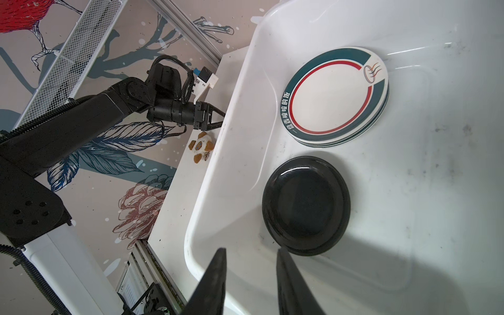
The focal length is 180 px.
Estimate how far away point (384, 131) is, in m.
0.28
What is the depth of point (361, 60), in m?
0.30
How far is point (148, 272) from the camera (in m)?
0.54
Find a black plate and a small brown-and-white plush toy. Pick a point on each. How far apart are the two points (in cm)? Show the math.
Black plate: pixel (305, 196), depth ≈ 30.9 cm
Small brown-and-white plush toy: pixel (202, 146), depth ≈ 52.5 cm
Gap in the image plane ≈ 25.6 cm
Depth gap = 52.5 − 30.9 = 21.6 cm
Total distance = √(gap in the image plane² + depth gap²) = √(25.6² + 21.6²) = 33.5 cm
